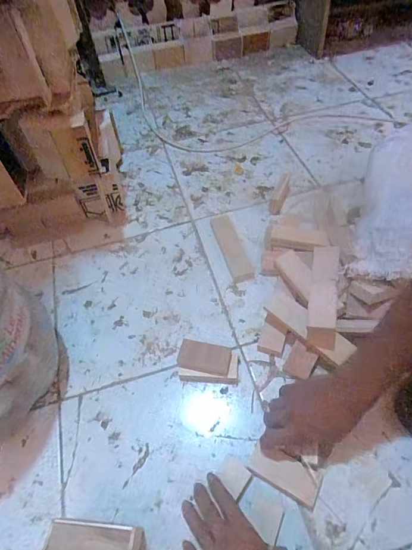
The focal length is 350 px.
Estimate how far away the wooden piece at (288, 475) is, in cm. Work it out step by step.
Edges: (251, 454), (317, 492)
Actual span ≈ 10.2 cm
Span in pixels = √((317 - 251)² + (492 - 454)²) = 76 px
Distance = focal length · actual span / span in pixels = 350 · 10.2 / 76 = 47.0 cm
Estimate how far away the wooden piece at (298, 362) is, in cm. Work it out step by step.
Edges: (305, 346), (291, 378)
Actual span ≈ 5.5 cm
Span in pixels = √((305 - 291)² + (378 - 346)²) = 35 px
Distance = focal length · actual span / span in pixels = 350 · 5.5 / 35 = 55.0 cm
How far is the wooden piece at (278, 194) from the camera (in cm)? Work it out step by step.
Edges: (289, 173), (270, 214)
Actual span ≈ 10.2 cm
Span in pixels = √((289 - 270)² + (214 - 173)²) = 45 px
Distance = focal length · actual span / span in pixels = 350 · 10.2 / 45 = 79.3 cm
